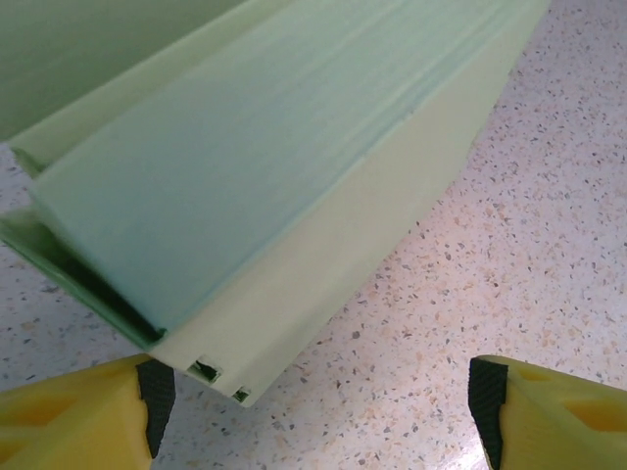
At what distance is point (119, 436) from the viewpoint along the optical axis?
7.1cm

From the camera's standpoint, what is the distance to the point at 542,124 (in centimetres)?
22.9

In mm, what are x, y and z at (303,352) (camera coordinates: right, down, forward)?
(-5, 53, 171)

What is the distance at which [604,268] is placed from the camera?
0.20 metres

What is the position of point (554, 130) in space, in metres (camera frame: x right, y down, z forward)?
(0.146, -0.063, 0.229)

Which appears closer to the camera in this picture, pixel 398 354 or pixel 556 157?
pixel 398 354

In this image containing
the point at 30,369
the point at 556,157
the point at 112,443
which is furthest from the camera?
the point at 556,157

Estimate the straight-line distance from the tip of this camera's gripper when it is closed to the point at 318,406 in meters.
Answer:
0.08

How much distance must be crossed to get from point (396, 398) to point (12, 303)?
0.17m

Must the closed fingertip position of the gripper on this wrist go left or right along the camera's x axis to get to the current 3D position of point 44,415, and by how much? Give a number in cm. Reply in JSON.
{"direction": "left", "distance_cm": 5.2}

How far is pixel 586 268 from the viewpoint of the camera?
0.20 m

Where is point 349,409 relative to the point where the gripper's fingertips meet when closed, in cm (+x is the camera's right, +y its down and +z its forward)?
(1.4, 4.2, 7.2)

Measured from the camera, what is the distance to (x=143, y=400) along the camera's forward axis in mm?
80

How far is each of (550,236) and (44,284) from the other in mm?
251

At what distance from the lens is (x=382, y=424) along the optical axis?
0.539 feet

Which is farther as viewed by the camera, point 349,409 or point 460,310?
point 460,310

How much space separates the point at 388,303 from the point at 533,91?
0.17m

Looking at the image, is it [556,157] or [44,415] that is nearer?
[44,415]

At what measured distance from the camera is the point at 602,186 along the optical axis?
0.719ft

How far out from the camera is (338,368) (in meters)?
0.17

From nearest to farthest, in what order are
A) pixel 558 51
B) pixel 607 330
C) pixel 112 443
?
pixel 112 443 → pixel 607 330 → pixel 558 51

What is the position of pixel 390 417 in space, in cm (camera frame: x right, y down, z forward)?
(3.4, 8.0, 16.6)

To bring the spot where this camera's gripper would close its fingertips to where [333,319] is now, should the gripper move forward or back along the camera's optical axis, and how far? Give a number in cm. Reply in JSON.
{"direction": "forward", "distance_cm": 8.4}

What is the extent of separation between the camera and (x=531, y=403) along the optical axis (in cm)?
6.7

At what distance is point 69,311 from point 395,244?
15.0 cm

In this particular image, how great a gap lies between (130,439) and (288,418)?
0.10 m

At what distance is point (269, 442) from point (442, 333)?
9.1 centimetres
